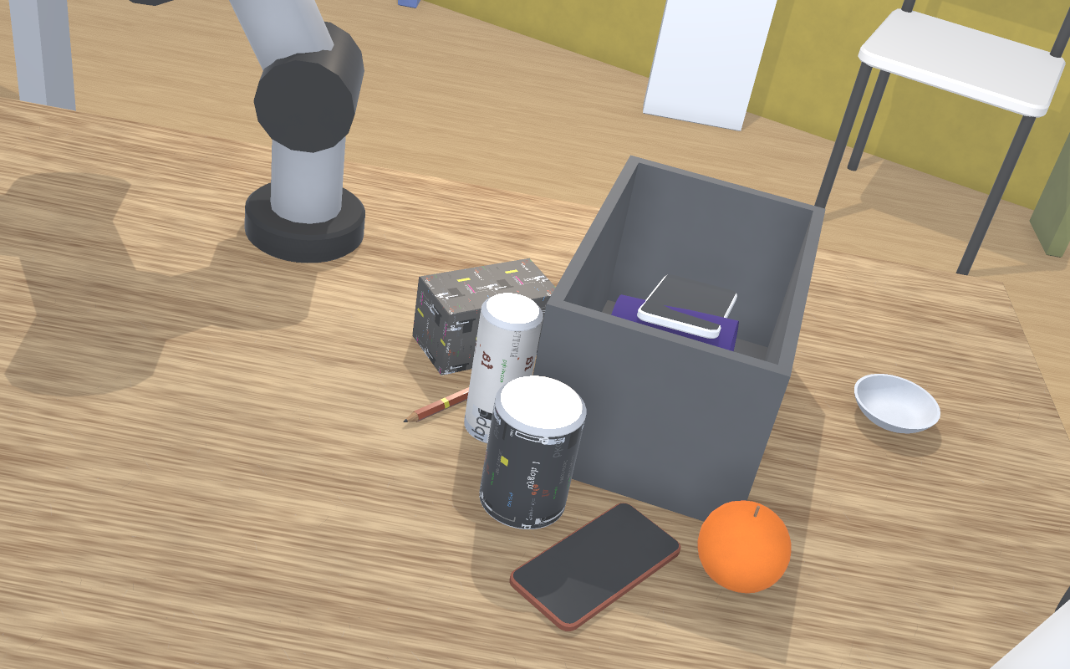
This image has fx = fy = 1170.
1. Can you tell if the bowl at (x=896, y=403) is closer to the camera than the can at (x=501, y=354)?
no
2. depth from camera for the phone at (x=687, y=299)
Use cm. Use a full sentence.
The camera's distance to the phone at (x=687, y=299) comes out to 111.2 cm.
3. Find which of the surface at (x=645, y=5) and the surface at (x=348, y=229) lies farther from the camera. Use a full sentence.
Between the surface at (x=645, y=5) and the surface at (x=348, y=229), the greater distance from the camera belongs to the surface at (x=645, y=5).
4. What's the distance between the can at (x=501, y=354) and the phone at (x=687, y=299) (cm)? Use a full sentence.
The vector from the can at (x=501, y=354) to the phone at (x=687, y=299) has a length of 21.7 cm.
